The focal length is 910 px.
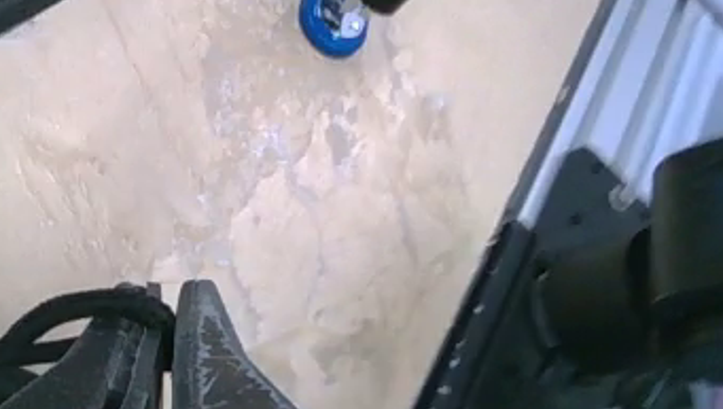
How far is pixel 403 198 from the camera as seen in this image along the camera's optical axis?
1.493ft

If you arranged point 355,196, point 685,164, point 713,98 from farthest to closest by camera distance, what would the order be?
1. point 713,98
2. point 355,196
3. point 685,164

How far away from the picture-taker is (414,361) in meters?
0.43

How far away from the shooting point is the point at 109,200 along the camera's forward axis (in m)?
0.36

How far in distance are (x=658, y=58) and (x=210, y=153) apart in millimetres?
342

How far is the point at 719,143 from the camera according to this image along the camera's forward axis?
15.31 inches

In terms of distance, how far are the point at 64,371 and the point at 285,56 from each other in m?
0.35

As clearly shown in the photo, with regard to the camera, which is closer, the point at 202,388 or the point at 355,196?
the point at 202,388

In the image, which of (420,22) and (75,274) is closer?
(75,274)

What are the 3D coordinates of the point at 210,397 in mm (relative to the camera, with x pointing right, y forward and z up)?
(-16, 93, -20)

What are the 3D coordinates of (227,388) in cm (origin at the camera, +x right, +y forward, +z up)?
(-1.4, 9.6, -1.9)

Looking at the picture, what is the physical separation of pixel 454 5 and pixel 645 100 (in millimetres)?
148

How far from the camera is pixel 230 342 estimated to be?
114 mm

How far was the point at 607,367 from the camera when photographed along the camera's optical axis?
444 millimetres

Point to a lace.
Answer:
(39, 321)

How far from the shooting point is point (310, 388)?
39.3 centimetres

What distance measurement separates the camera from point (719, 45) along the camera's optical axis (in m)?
0.66

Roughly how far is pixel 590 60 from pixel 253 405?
516 mm
